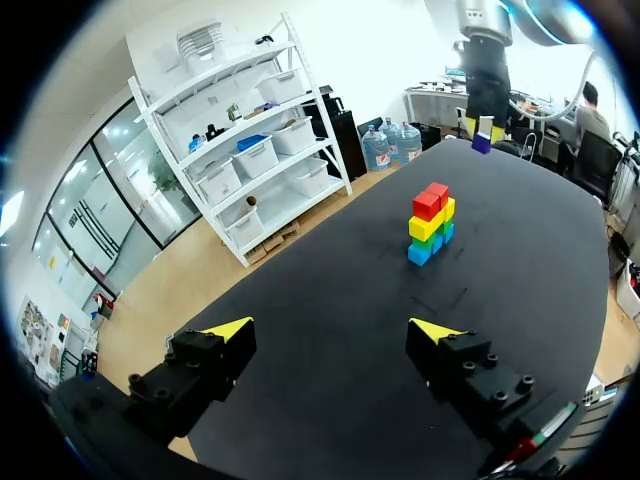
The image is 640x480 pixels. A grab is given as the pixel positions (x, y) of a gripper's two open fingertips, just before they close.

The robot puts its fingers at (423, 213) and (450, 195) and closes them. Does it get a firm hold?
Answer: No

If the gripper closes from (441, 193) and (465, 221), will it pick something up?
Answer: No

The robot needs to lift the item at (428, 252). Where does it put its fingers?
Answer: [[409, 215], [458, 203]]

